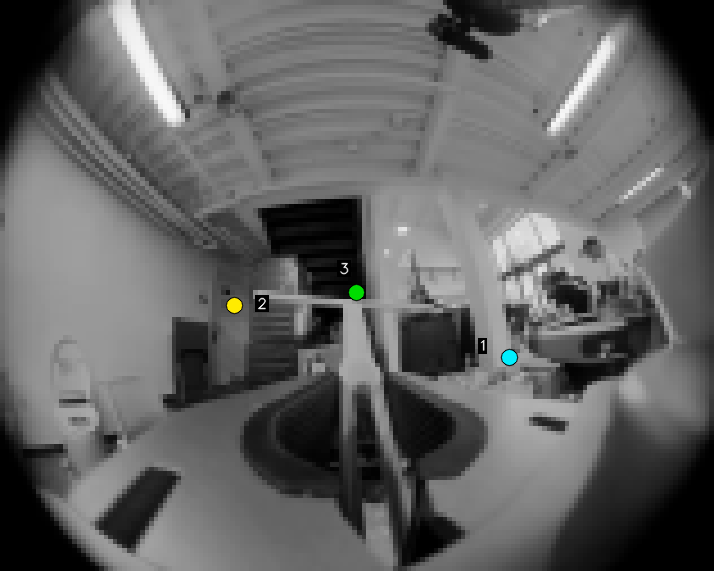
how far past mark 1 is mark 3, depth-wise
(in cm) roughly 189 centimetres
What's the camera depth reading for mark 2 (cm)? roughly 303 centimetres
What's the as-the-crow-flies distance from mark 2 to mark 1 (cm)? roughly 435 centimetres
